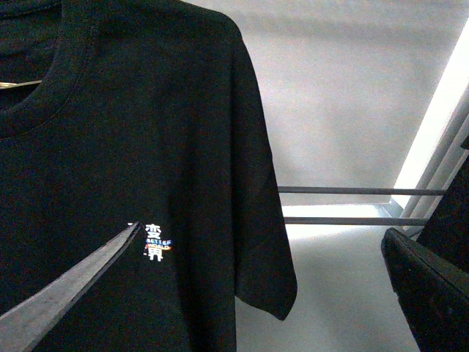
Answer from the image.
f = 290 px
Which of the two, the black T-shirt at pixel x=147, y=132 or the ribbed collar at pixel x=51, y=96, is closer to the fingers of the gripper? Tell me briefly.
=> Pretty sure it's the black T-shirt.
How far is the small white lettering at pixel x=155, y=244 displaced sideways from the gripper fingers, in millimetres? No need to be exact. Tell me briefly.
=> Should be 88 mm to the left.
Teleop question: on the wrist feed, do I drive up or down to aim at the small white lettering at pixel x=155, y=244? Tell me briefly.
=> I'd say down.
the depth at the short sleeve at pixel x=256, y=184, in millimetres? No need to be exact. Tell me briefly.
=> 308 mm or so.
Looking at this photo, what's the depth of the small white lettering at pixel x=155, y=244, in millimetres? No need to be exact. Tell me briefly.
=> Around 291 mm.
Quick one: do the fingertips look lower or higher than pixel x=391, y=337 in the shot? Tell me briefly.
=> The fingertips are higher in the shot.
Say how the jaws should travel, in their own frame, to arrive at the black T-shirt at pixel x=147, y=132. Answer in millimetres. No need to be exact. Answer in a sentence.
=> It's 85 mm to the left, 23 mm down and 160 mm forward.
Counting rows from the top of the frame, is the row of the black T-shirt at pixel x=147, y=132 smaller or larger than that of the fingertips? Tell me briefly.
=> The row number is smaller for the black T-shirt at pixel x=147, y=132.
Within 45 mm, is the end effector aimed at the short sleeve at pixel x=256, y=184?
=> No
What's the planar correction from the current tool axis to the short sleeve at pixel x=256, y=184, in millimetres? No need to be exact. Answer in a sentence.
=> It's 14 mm to the right and 91 mm down in the gripper's frame.
